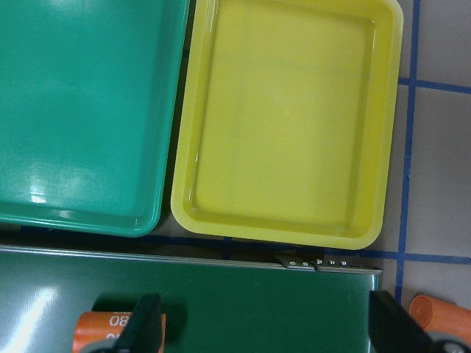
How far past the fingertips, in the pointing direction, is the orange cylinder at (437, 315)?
Still 254 mm.
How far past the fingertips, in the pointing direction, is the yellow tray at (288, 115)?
Still 300 mm.
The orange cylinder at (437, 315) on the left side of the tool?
No.
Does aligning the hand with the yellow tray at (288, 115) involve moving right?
Yes.
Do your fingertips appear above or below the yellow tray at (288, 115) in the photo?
In the photo, the fingertips are below the yellow tray at (288, 115).
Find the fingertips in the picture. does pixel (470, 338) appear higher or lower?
Pixel (470, 338) is lower in the picture.
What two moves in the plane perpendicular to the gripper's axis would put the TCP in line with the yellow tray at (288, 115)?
Move 55 mm right and 105 mm up.
